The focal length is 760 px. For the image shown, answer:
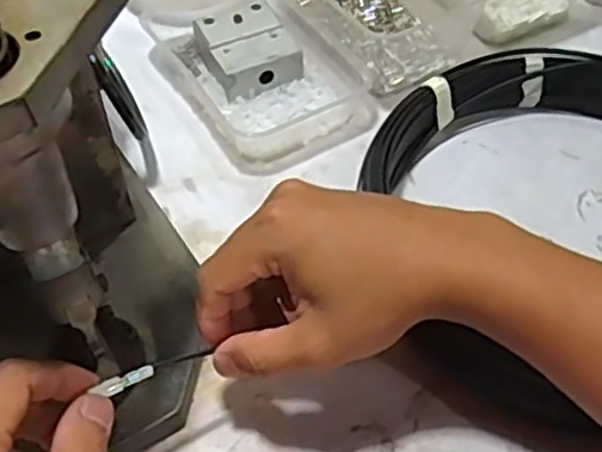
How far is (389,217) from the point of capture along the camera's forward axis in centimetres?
35.2

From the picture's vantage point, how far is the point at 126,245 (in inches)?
18.62

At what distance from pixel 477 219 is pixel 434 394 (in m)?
0.112

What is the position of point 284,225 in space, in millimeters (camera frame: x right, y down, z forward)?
(-7, -1, 344)

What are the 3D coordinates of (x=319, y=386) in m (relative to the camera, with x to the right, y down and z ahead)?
(0.011, 0.088, 0.427)

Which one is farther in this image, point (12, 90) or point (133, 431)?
point (133, 431)

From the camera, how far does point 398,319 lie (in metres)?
0.347

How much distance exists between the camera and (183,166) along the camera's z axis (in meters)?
0.541

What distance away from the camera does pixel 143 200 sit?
50.0 centimetres

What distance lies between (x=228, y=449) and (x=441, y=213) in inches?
6.56

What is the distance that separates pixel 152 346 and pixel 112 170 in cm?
10.4

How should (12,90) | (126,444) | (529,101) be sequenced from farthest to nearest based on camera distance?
1. (529,101)
2. (126,444)
3. (12,90)

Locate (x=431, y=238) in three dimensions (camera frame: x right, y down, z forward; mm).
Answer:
(60, 6, 344)

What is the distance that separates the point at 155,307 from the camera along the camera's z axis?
44.9 centimetres

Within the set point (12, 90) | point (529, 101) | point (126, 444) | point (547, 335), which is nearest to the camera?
point (12, 90)

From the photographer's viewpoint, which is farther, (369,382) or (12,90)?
(369,382)

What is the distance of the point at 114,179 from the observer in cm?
45.9

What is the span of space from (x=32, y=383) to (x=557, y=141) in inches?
15.36

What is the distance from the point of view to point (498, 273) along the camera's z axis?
33.3 cm

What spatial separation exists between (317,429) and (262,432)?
0.029 metres

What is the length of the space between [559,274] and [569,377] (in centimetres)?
4.5

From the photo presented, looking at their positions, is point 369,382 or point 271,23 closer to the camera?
point 369,382

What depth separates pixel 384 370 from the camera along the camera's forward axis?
1.412 feet
